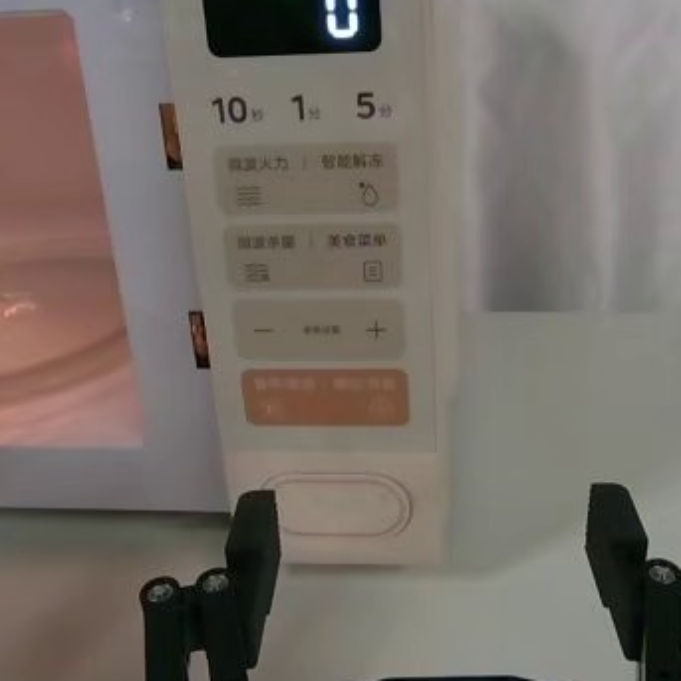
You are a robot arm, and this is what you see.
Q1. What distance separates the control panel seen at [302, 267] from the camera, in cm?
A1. 25.9 cm

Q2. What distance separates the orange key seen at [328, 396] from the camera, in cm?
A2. 27.5 cm

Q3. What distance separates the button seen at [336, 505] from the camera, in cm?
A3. 29.2 cm

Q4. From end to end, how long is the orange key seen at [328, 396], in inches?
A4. 2.3 in

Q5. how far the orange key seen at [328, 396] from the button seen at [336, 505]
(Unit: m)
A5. 0.047 m

